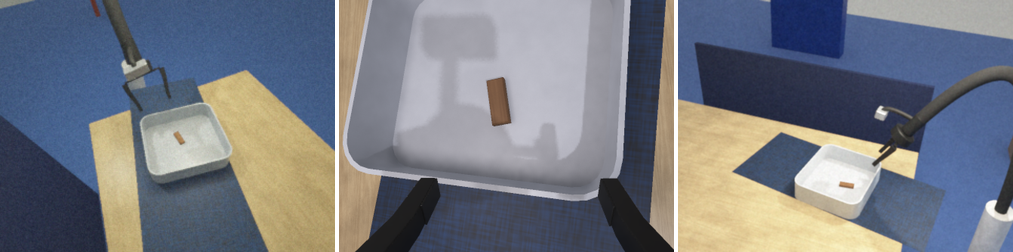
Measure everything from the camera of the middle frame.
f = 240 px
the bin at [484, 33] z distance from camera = 0.284 m
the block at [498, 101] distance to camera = 0.255 m
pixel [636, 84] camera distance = 0.235 m
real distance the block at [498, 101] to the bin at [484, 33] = 0.088 m
